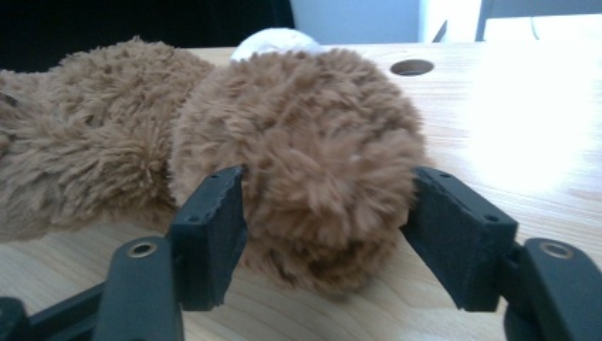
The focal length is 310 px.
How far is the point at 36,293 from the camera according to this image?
0.199 metres

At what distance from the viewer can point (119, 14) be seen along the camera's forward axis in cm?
110.1

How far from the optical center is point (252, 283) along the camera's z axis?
17.6 cm

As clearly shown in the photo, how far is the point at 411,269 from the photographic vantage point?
164 mm

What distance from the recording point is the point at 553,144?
0.218 metres

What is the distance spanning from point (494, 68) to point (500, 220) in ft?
1.065

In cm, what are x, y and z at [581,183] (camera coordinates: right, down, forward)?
(17.2, 0.8, 18.7)

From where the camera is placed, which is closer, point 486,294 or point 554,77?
point 486,294

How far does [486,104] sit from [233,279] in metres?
0.257

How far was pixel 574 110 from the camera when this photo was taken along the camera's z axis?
9.60 inches

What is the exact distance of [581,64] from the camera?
29.6 centimetres

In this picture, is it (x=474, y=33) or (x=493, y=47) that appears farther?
(x=474, y=33)

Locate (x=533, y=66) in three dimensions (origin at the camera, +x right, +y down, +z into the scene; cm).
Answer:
(23.8, -10.8, 31.2)

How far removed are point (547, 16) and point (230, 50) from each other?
1.578 m

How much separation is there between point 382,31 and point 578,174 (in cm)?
165.7

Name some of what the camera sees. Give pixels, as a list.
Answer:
- brown teddy bear (305, 155)

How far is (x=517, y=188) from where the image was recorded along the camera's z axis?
0.634ft

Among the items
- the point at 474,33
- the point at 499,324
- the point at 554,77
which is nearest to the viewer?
the point at 499,324
